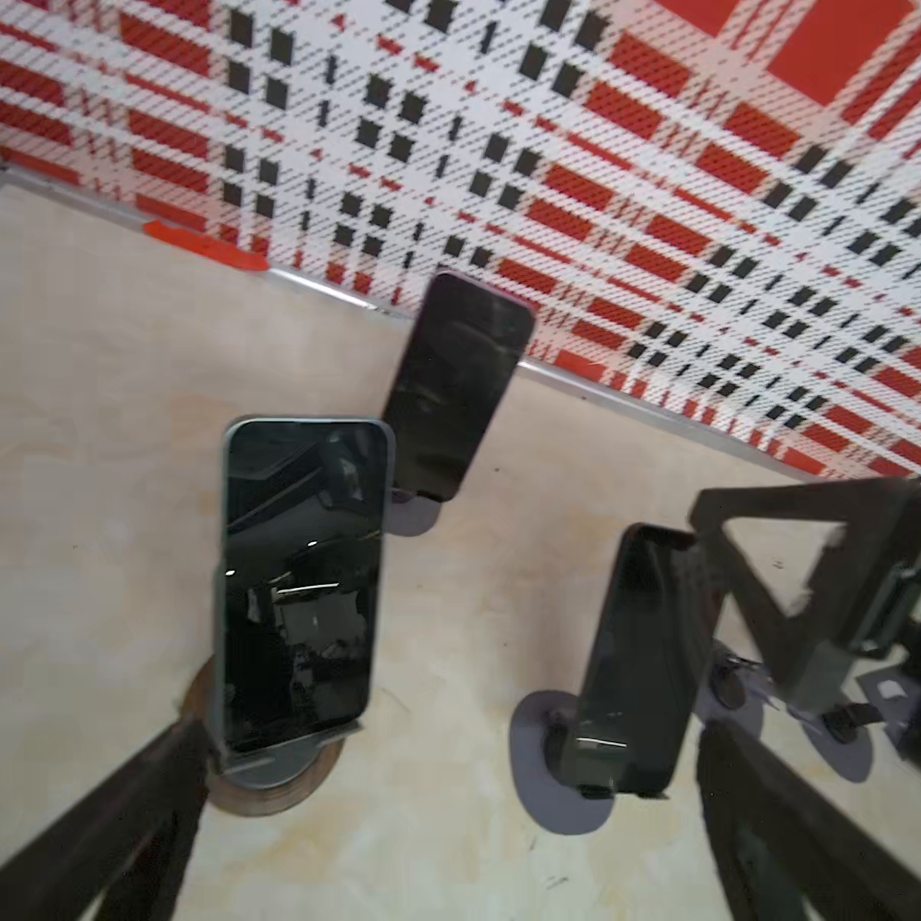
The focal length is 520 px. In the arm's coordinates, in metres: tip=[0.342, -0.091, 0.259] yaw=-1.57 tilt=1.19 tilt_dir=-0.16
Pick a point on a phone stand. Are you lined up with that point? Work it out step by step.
Phone stand: pixel (259, 784)
Spot straight below the gripper: (269, 864)
Gap right in the picture ~ -0.013 m
Gap up in the picture ~ 0.032 m
Picture right, in the arm's axes = (cos(yaw), sin(yaw)) = (cos(-1.57), sin(-1.57)) = (0.001, -1.000)
Picture up, in the arm's axes = (-sin(yaw), cos(yaw)) = (1.000, 0.001)
Move = gap right * picture right + gap up * picture up = -0.013 * (0.001, -1.000) + 0.032 * (1.000, 0.001) = (0.032, 0.013) m
Goal = tip + move = (0.342, -0.091) + (0.032, 0.013) = (0.374, -0.078) m
Distance to move = sqrt(0.032**2 + 0.013**2) = 0.035 m
Lined up (within 0.02 m)? 0.035 >= 0.02, so no
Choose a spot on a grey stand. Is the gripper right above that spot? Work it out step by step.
Grey stand: pixel (561, 810)
Spot straight below the gripper: (269, 864)
Gap right in the picture ~ 0.180 m
Gap up in the picture ~ 0.029 m
Picture right, in the arm's axes = (cos(yaw), sin(yaw)) = (cos(-1.57), sin(-1.57)) = (0.001, -1.000)
Picture up, in the arm's axes = (-sin(yaw), cos(yaw)) = (1.000, 0.001)
Move = gap right * picture right + gap up * picture up = 0.180 * (0.001, -1.000) + 0.029 * (1.000, 0.001) = (0.029, -0.180) m
Goal = tip + move = (0.342, -0.091) + (0.029, -0.180) = (0.371, -0.271) m
Distance to move = sqrt(0.029**2 + (-0.180)**2) = 0.182 m
Lined up (within 0.02 m)? 0.182 >= 0.02, so no
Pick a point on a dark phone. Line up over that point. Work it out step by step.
Dark phone: pixel (622, 746)
Spot straight below the gripper: (269, 864)
Gap right in the picture ~ 0.173 m
Gap up in the picture ~ 0.047 m
Picture right, in the arm's axes = (cos(yaw), sin(yaw)) = (cos(-1.57), sin(-1.57)) = (0.001, -1.000)
Picture up, in the arm's axes = (-sin(yaw), cos(yaw)) = (1.000, 0.001)
Move = gap right * picture right + gap up * picture up = 0.173 * (0.001, -1.000) + 0.047 * (1.000, 0.001) = (0.047, -0.173) m
Goal = tip + move = (0.342, -0.091) + (0.047, -0.173) = (0.389, -0.264) m
Distance to move = sqrt(0.047**2 + (-0.173)**2) = 0.179 m
Lined up before the move (within 0.02 m)? 0.179 >= 0.02, so no
